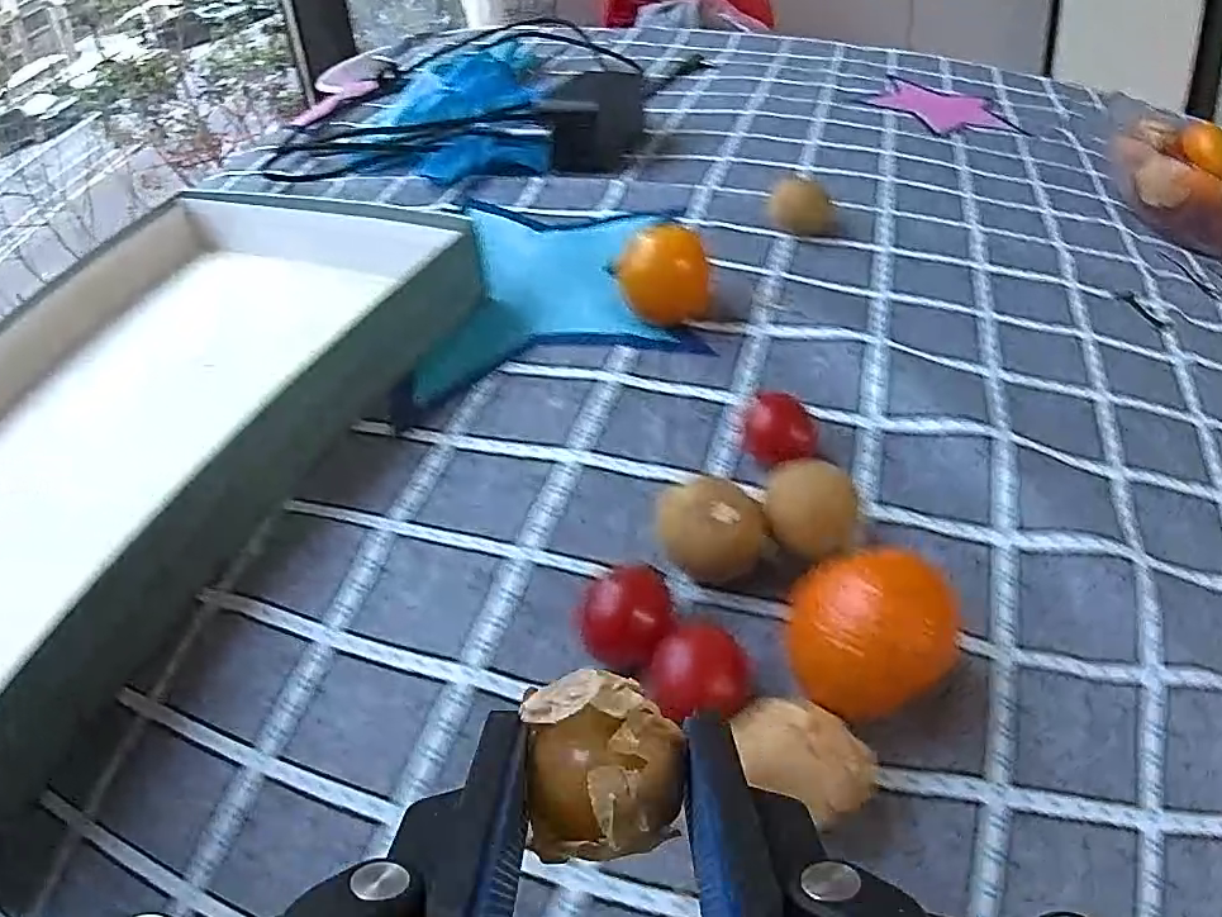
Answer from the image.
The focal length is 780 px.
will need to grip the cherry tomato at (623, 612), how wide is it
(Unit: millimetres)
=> 20 millimetres
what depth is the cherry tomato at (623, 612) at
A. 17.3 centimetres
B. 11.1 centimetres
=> A
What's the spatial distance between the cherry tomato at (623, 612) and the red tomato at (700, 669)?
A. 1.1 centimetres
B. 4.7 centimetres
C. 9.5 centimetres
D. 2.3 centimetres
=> D
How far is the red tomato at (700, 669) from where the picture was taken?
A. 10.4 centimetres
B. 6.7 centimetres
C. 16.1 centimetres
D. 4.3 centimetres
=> C
